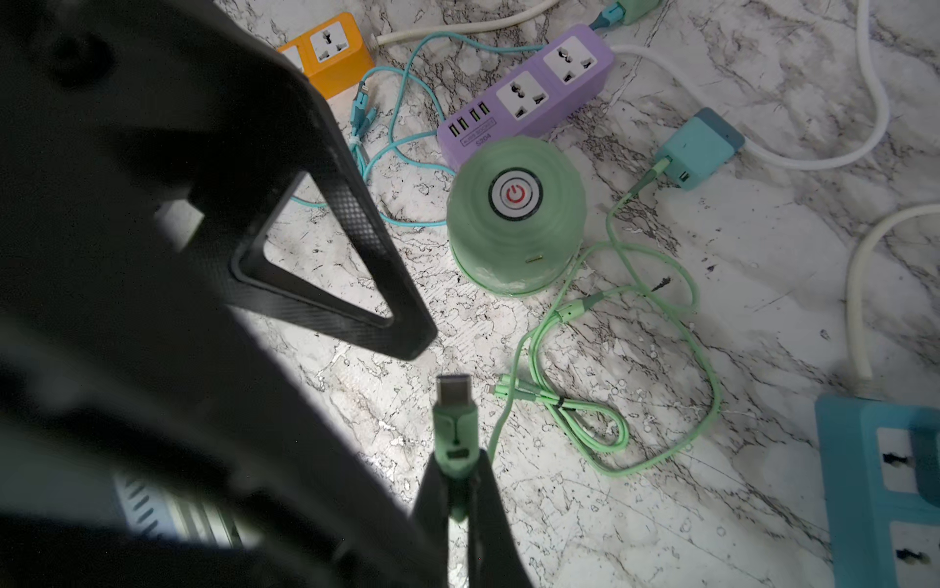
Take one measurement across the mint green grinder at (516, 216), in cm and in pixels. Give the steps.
True span: about 7.8 cm
Edges: (446, 216), (585, 216)
Span in pixels = 585 - 446 = 139 px
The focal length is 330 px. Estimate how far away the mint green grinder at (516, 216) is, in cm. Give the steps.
Depth = focal length * true span / span in pixels = 330 * 7.8 / 139 = 18.5 cm
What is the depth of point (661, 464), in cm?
24.5
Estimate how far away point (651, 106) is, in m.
0.30
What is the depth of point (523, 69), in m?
0.29
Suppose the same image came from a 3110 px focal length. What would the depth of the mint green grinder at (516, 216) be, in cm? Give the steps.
Depth = focal length * true span / span in pixels = 3110 * 7.8 / 139 = 174.5 cm
